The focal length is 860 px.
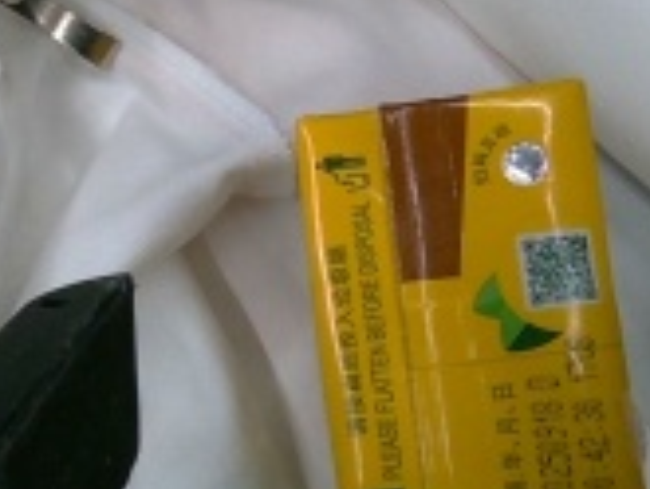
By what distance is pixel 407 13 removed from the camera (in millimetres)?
223

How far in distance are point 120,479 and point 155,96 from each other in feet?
0.435

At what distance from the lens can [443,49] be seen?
220 millimetres

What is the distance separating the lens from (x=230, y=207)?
224mm

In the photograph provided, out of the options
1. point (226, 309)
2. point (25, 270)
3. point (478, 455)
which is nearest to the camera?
point (478, 455)

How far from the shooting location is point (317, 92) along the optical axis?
19.8 centimetres

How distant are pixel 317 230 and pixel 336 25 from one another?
0.113 metres

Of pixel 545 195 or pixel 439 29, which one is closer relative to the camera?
pixel 545 195

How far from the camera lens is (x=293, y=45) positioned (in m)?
0.209

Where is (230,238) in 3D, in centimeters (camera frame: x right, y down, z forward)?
(-2.4, -0.1, 22.3)

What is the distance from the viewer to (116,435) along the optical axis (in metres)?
0.091

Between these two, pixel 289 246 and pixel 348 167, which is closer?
pixel 348 167

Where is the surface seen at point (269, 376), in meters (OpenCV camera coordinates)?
(-0.014, 0.033, 0.216)

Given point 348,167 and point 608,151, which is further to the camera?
point 608,151

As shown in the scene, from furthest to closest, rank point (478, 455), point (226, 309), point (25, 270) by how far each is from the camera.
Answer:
point (226, 309) → point (25, 270) → point (478, 455)

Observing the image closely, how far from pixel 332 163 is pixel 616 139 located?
0.121 metres

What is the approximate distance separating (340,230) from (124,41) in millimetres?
124

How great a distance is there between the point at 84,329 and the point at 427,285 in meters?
0.045

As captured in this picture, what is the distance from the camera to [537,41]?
0.210 meters

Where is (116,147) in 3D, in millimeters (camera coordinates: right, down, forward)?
(-49, -23, 202)

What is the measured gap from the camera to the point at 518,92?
0.381 ft

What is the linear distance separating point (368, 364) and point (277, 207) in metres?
0.119

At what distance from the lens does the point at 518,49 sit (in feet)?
0.702
